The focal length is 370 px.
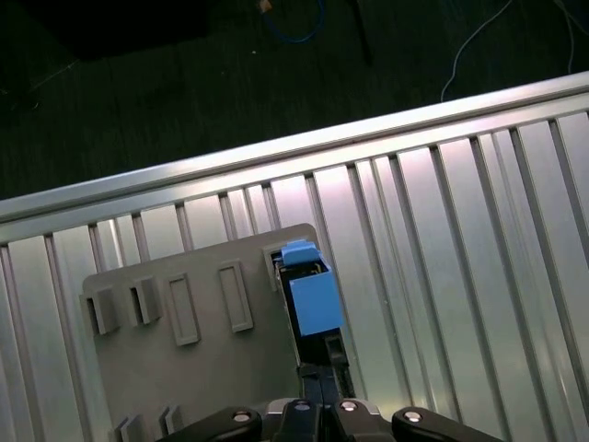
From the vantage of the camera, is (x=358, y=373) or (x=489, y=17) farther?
(x=489, y=17)

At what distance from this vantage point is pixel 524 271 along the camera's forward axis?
33.3 cm

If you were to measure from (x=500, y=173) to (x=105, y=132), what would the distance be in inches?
44.16

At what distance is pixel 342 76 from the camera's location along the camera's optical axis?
115.8cm

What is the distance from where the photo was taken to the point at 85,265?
0.316 metres

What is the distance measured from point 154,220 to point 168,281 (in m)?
0.058

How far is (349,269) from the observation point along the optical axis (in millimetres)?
327

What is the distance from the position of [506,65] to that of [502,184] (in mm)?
1113

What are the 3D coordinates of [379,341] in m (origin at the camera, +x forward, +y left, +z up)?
(0.324, -0.076, -0.103)

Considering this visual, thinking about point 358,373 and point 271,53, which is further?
point 271,53

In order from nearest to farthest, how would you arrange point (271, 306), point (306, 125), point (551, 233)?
1. point (271, 306)
2. point (551, 233)
3. point (306, 125)

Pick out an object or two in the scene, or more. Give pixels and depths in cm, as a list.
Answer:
- disk (313,298): 16.6 cm

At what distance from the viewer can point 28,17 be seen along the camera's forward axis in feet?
3.661

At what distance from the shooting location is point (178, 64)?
3.728 ft

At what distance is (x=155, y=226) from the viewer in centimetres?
32.1

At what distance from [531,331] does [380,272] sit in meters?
0.150

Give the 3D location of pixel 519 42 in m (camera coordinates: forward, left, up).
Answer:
(1.205, -0.752, 0.612)

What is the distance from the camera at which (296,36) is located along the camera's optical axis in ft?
3.816
